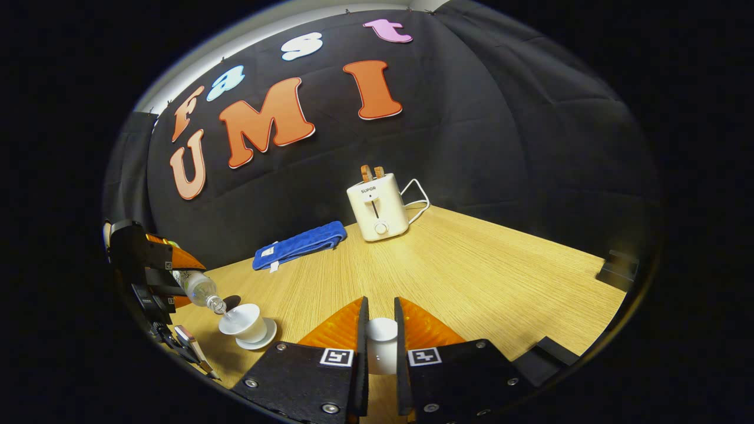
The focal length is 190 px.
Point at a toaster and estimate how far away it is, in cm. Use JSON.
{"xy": [378, 206], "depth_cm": 44.1}
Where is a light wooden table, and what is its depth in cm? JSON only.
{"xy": [472, 277], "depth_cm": 21.3}
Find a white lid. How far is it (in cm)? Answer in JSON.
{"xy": [381, 344], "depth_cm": 7.9}
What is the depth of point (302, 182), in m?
0.630
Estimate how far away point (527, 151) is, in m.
0.469
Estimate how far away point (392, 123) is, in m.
0.607
